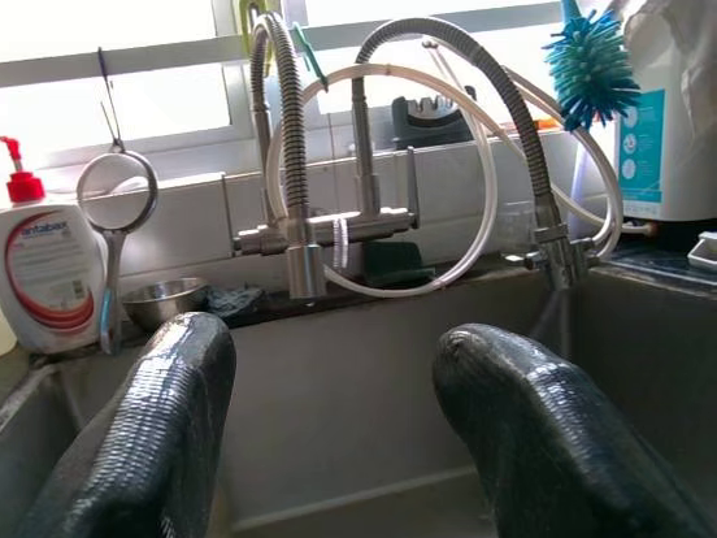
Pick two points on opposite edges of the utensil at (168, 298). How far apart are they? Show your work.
Actual size ≈ 8.2 cm
Edges: (130, 317), (205, 281)
Apparent size = sqrt((205 - 130)^2 + (317 - 281)^2) = 83 px
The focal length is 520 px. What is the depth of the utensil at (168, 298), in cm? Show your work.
Distance = focal length * actual size / apparent size = 520 * 8.2 / 83 = 51.4 cm
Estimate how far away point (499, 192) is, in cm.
55.4
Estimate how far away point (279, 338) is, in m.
0.513
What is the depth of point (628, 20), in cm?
46.4
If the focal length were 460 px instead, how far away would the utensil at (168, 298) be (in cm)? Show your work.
Distance = focal length * actual size / apparent size = 460 * 8.2 / 83 = 45.4 cm
